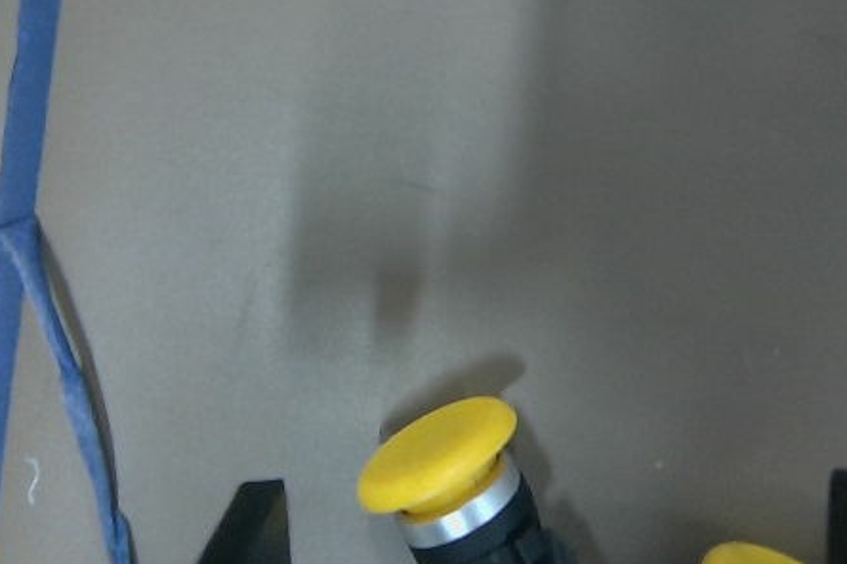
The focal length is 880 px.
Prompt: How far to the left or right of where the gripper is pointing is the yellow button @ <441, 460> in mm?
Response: Left by 21 millimeters.

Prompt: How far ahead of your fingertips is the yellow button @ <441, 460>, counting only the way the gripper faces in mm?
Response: 24 millimeters.

